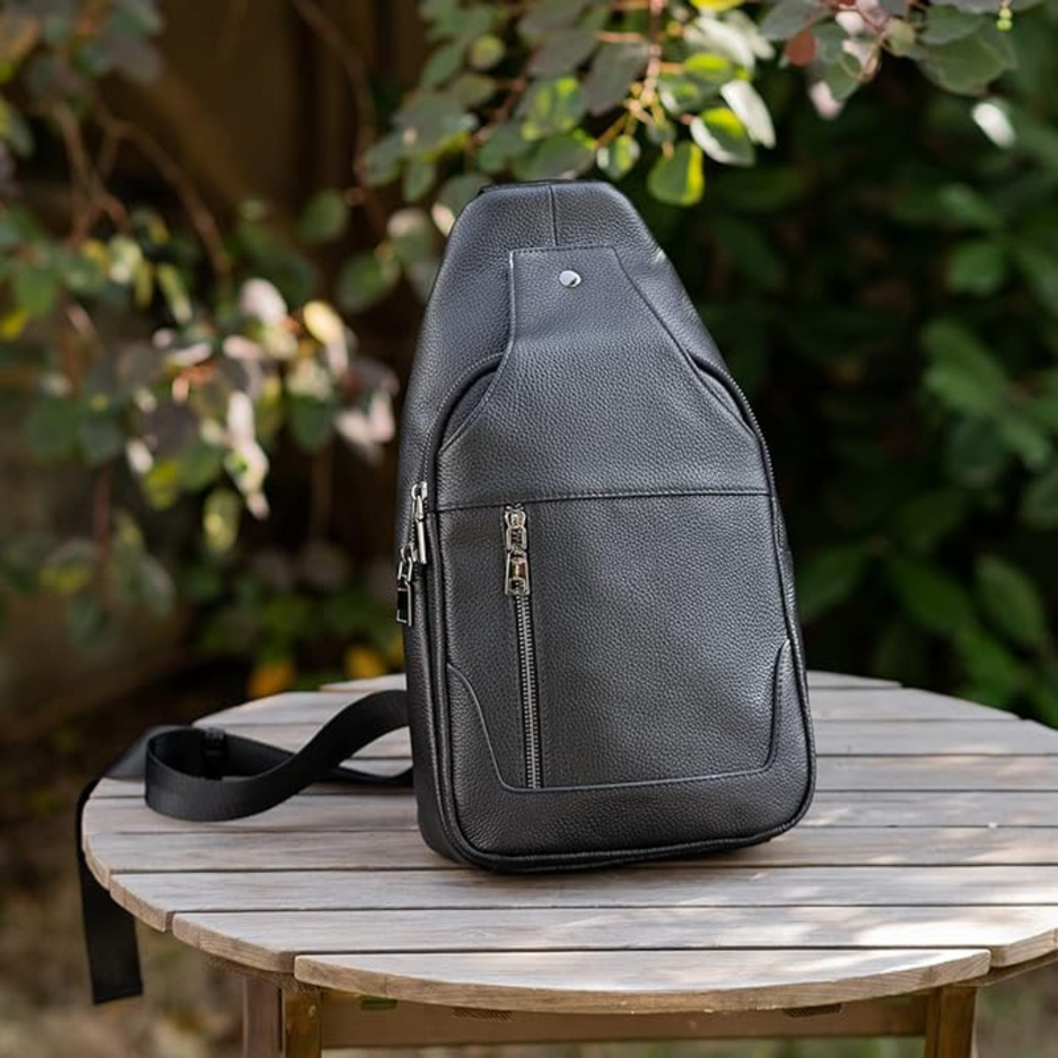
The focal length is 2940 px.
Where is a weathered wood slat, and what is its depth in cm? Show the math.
Pixel: (639, 976)
Opposite edges: (300, 976), (983, 971)
Span in the image = √((983 - 300)² + (976 - 971)²) = 683 px
Physical span ≈ 27.2 cm
Depth = focal length × physical span / span in the image = 2940 × 27.2 / 683 = 117.1 cm
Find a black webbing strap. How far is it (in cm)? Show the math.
Pixel: (217, 796)
Opposite edges: (82, 907), (402, 691)
Span in the image = √((402 - 82)² + (907 - 691)²) = 386 px
Physical span ≈ 18.7 cm
Depth = focal length × physical span / span in the image = 2940 × 18.7 / 386 = 142.4 cm
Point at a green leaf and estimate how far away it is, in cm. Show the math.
Pixel: (968, 61)
Opposite edges: (923, 72), (1012, 50)
Span in the image = √((1012 - 923)² + (72 - 50)²) = 92 px
Physical span ≈ 4.6 cm
Depth = focal length × physical span / span in the image = 2940 × 4.6 / 92 = 147.0 cm
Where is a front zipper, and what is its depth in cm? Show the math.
Pixel: (523, 635)
Opposite edges: (512, 505), (536, 788)
Span in the image = √((536 - 512)² + (788 - 505)²) = 284 px
Physical span ≈ 12.3 cm
Depth = focal length × physical span / span in the image = 2940 × 12.3 / 284 = 127.3 cm
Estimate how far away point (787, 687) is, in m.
1.312
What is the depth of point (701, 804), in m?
1.286
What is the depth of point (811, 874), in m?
1.292
